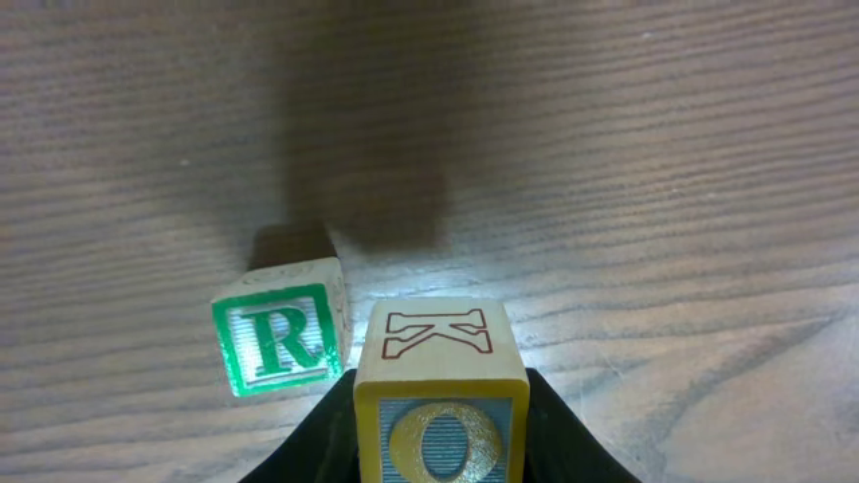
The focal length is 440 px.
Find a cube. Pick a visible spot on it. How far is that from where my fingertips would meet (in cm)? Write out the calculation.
Where the fingertips would meet: at (428, 396), depth ≈ 9.5 cm
Cube: at (443, 391), depth ≈ 7.1 cm
Ahead = object depth − fingertip depth = 7.1 − 9.5 = -2.4 cm
Right of the fingertips ≈ 0.3 cm
Down from the fingertips ≈ -0.9 cm
Straight-line distance = √(ahead² + right² + down²) = √((-2.4)² + 0.3² + (-0.9)²) = 2.6 cm
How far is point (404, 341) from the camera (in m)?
0.08
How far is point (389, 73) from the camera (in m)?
0.13
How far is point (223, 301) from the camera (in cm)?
11.1
